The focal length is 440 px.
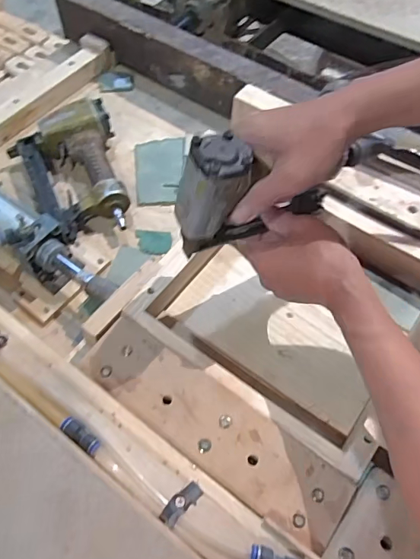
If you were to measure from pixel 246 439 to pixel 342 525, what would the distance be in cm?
10.6

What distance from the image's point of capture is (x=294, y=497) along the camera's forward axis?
15.05 inches

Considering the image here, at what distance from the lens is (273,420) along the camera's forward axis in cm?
42.5

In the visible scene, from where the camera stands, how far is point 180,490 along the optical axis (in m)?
0.363

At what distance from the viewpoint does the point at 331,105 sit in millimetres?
379

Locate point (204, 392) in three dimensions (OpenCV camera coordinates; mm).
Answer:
(-6, 114, 427)

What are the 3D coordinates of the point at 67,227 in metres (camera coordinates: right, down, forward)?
(-0.196, -0.069, 0.591)

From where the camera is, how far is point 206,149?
0.359 metres

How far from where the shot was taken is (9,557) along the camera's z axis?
27.2 cm

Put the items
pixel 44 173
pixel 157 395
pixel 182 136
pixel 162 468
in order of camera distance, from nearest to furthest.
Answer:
pixel 162 468 → pixel 157 395 → pixel 44 173 → pixel 182 136

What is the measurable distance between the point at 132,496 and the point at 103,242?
14.11 inches

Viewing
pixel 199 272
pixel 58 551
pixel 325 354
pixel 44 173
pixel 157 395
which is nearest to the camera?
pixel 58 551

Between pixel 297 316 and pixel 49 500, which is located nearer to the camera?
pixel 49 500

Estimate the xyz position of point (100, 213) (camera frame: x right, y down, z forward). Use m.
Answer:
(-0.156, -0.092, 0.617)

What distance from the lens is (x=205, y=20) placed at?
83.1cm

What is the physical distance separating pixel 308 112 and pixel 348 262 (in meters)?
0.131

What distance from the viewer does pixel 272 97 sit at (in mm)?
669

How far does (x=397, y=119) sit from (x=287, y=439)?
29.7 cm

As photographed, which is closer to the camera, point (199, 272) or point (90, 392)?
point (90, 392)

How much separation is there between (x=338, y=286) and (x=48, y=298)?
1.175 ft

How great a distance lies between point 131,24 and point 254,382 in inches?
24.40

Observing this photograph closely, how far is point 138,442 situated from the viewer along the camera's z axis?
386mm

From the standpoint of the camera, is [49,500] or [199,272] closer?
[49,500]
